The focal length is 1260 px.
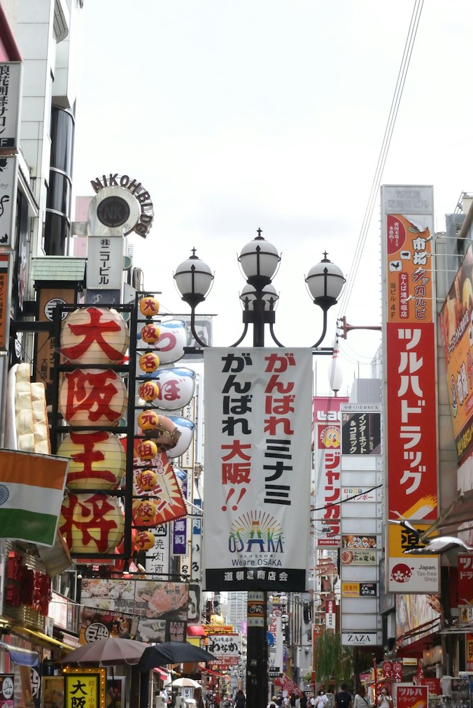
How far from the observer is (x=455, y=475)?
39745 mm

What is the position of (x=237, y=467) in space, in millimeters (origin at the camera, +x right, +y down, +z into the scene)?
(13, 1422, 15763)

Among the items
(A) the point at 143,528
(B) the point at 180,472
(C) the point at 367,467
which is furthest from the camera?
(C) the point at 367,467

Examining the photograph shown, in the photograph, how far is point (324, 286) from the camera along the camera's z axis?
16.5 meters

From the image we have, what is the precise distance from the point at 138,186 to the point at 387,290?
1591 cm

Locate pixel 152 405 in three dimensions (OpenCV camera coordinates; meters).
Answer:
(-2.71, 1.67, 40.49)

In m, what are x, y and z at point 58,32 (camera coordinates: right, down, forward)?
(-6.98, -12.61, 49.34)

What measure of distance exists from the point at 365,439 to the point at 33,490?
57279mm

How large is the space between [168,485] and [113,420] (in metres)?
14.5

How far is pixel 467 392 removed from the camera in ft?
117

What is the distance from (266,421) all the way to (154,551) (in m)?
40.4

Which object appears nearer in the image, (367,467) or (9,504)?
(9,504)

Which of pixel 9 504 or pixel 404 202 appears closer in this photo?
pixel 9 504

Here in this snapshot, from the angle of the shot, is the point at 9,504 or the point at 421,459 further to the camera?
the point at 421,459

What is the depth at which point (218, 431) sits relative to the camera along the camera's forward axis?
16.0 metres

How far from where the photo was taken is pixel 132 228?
37411 millimetres

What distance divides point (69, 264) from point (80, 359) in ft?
26.3

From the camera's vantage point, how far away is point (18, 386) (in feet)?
95.3

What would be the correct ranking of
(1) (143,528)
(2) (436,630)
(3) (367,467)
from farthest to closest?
1. (3) (367,467)
2. (2) (436,630)
3. (1) (143,528)

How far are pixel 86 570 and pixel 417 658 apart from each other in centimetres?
2375

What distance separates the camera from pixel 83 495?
29.5 m

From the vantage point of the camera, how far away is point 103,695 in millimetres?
22682

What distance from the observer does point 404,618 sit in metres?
56.8
